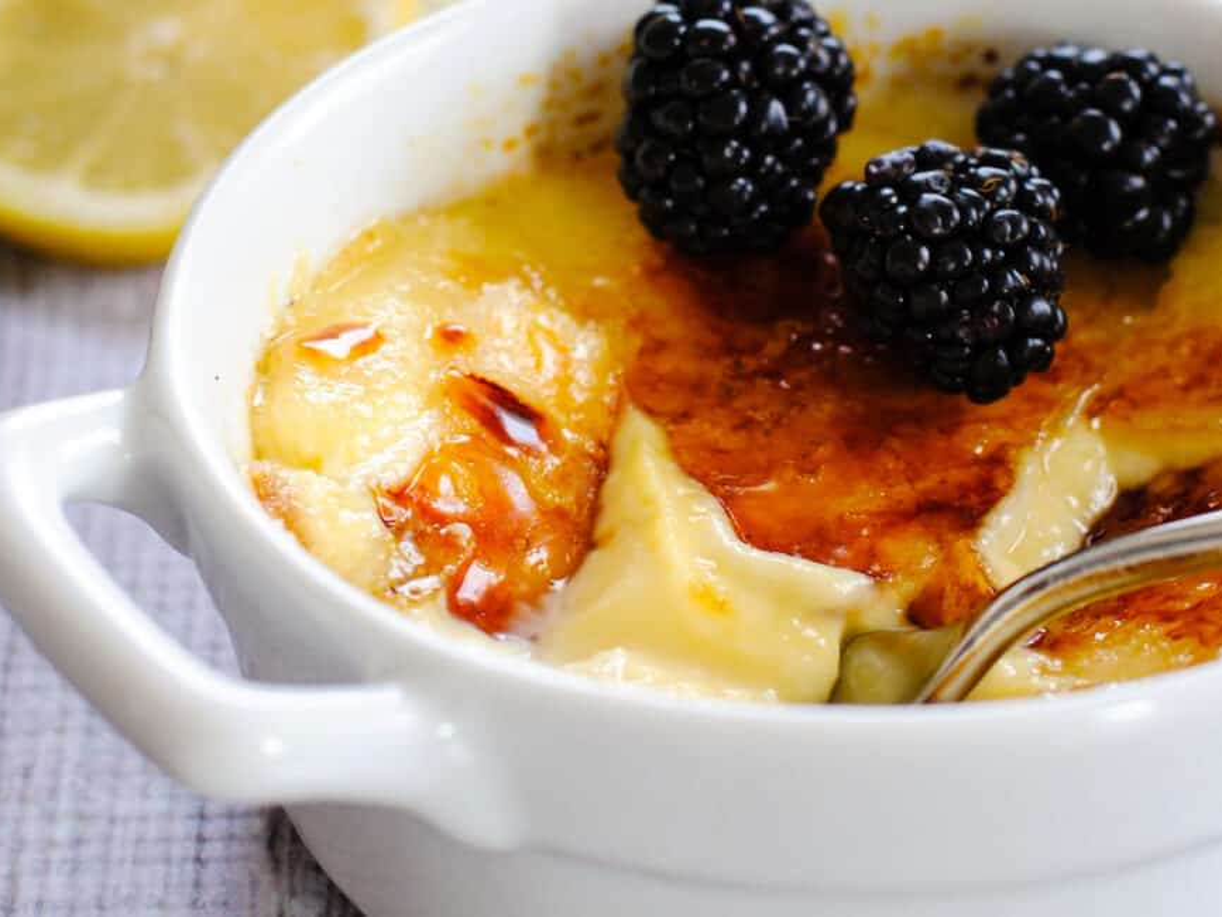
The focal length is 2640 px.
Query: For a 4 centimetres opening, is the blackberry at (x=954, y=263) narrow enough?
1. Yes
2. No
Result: 1
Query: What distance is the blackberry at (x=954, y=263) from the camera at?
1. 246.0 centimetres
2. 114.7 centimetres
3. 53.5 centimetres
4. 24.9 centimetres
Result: 4
